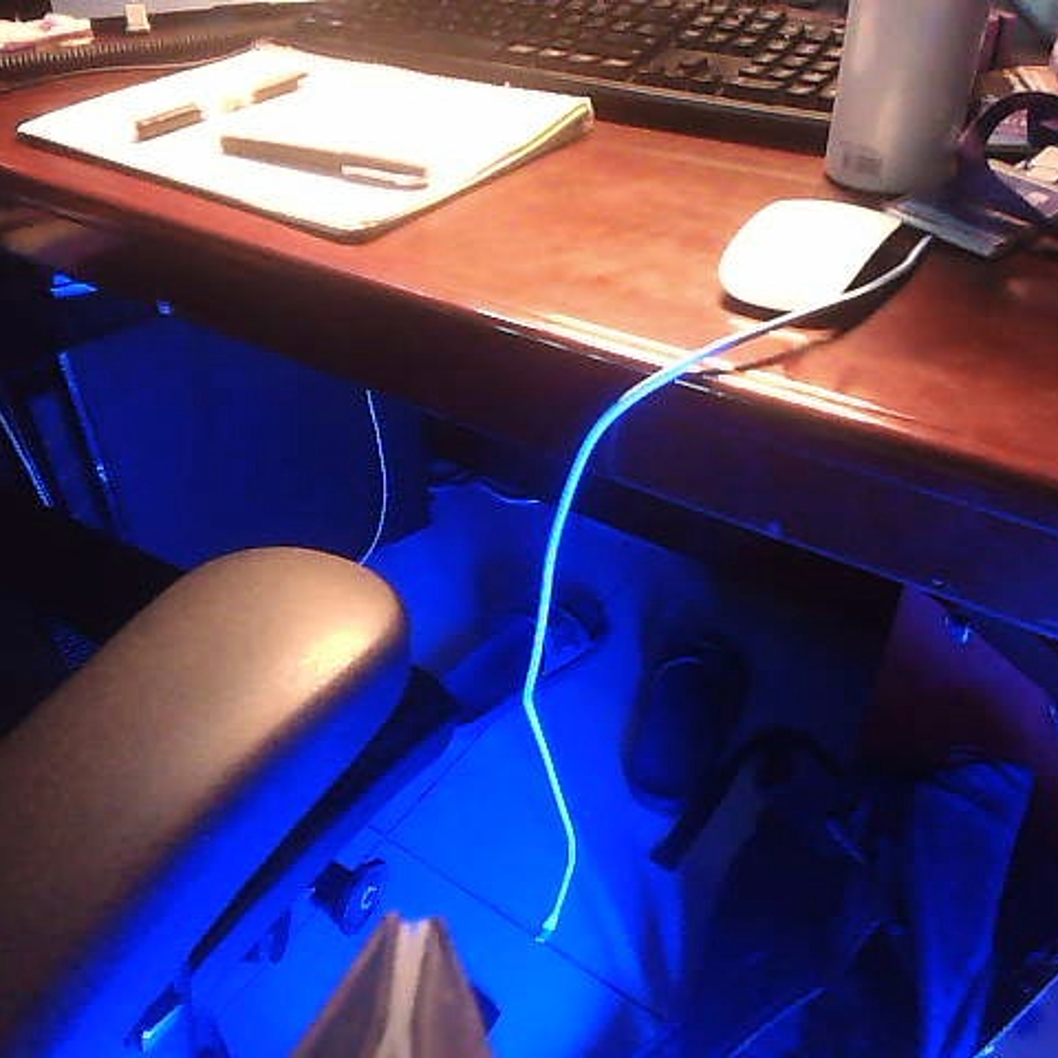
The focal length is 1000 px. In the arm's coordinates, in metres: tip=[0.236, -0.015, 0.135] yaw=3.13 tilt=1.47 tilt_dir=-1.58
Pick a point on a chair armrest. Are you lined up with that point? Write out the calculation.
Chair armrest: pixel (120, 774)
Where the gripper would land if lowered vertically: below the image
Gap right in the image ≈ -0.119 m
Gap up in the image ≈ 0.152 m
Image right, in the arm's axes = (cos(yaw), sin(yaw)) = (cos(3.13), sin(3.13)) = (-1.000, 0.012)
Image up, in the arm's axes = (-sin(yaw), cos(yaw)) = (-0.012, -1.000)
Move = gap right × image right + gap up × image up = -0.119 × (-1.000, 0.012) + 0.152 × (-0.012, -1.000) = (0.117, -0.153) m
New position = tip + move = (0.236, -0.015) + (0.117, -0.153) = (0.353, -0.168) m
Distance to move = √(0.117² + (-0.153)²) = 0.193 m
Lined up (within 0.02 m)? 0.193 ≥ 0.02, so no
